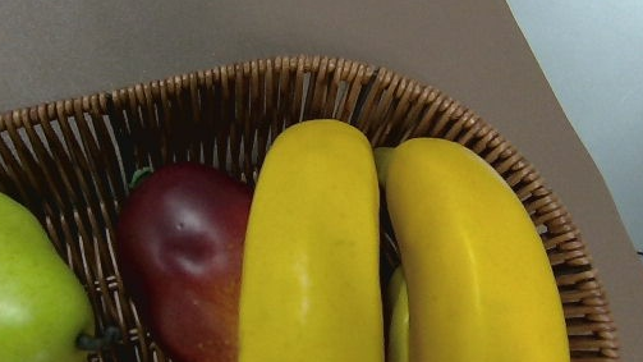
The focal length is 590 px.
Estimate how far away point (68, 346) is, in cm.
18.0
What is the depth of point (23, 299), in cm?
17.4
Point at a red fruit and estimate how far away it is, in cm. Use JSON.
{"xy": [182, 225], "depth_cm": 19.9}
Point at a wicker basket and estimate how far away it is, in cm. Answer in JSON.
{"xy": [64, 157], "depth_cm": 23.5}
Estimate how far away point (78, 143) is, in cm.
23.3
